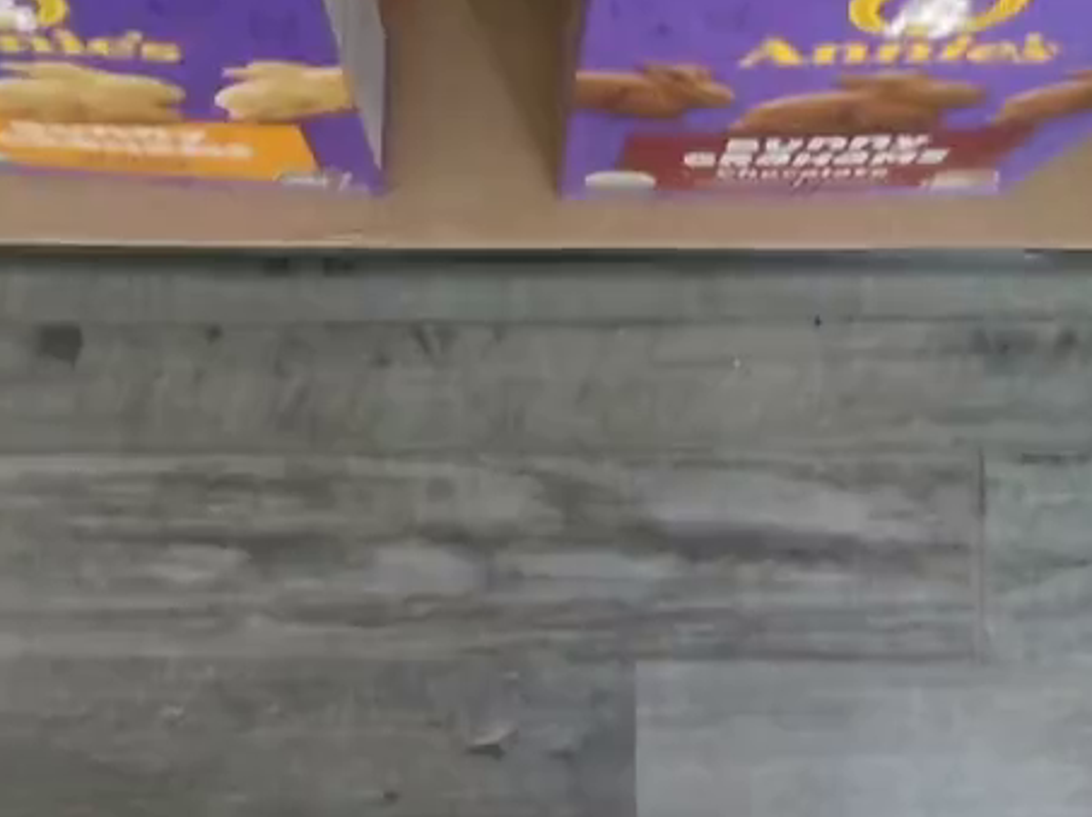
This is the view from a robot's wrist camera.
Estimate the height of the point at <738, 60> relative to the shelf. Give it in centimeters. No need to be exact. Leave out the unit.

14

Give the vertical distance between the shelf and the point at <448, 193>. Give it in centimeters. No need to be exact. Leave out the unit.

0

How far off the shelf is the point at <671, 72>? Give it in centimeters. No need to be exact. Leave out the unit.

13

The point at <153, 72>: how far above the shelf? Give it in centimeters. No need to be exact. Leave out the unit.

13

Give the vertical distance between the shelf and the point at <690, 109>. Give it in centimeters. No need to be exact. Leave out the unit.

10

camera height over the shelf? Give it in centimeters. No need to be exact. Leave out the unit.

46

